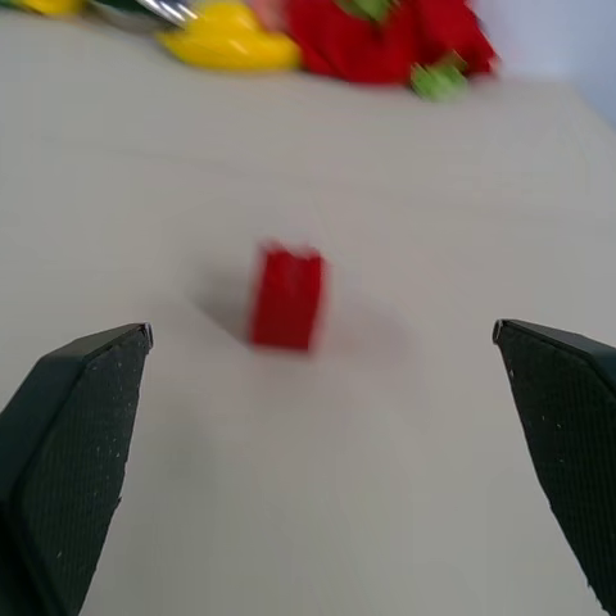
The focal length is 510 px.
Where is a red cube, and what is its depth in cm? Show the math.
Position in the image: (288, 298)
Opposite edges: (280, 347), (294, 248)
Size in pixels = √((294 − 280)² + (347 − 248)²) = 100 px
Real size ≈ 4.4 cm
Distance from the camera = focal length × real size / size in pixels = 510 × 4.4 / 100 = 22.4 cm
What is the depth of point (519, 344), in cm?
9.7
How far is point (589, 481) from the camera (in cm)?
7.3
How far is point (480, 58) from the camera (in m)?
0.558
